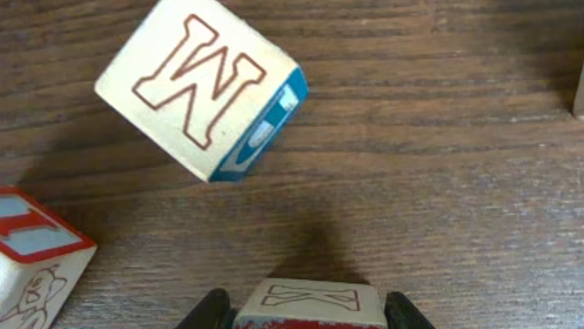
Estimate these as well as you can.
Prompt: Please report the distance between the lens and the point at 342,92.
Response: It's roughly 118 millimeters from the lens.

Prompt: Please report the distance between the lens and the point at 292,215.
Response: It's roughly 118 millimeters from the lens.

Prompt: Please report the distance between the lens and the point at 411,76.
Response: It's roughly 116 millimeters from the lens.

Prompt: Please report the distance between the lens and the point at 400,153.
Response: It's roughly 116 millimeters from the lens.

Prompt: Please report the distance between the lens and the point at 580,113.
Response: It's roughly 108 millimeters from the lens.

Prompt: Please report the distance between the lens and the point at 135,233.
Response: It's roughly 122 millimeters from the lens.

